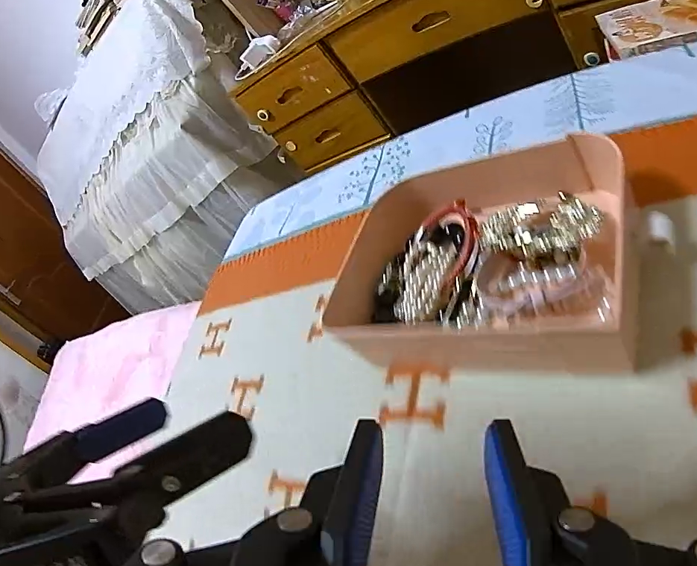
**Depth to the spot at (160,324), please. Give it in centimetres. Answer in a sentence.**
I'd estimate 97.7 centimeters.

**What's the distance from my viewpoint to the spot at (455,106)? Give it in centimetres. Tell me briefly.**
About 125.8 centimeters from the camera.

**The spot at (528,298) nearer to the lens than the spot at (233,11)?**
Yes.

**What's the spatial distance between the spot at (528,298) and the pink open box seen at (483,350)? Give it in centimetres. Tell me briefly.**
approx 3.6 centimeters

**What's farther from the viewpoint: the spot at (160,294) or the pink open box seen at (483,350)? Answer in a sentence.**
The spot at (160,294) is more distant.

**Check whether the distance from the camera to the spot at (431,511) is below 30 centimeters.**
Yes.

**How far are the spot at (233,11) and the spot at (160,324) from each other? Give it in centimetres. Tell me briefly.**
Just about 94.4 centimeters.

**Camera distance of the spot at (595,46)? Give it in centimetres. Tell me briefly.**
74.4 centimeters.

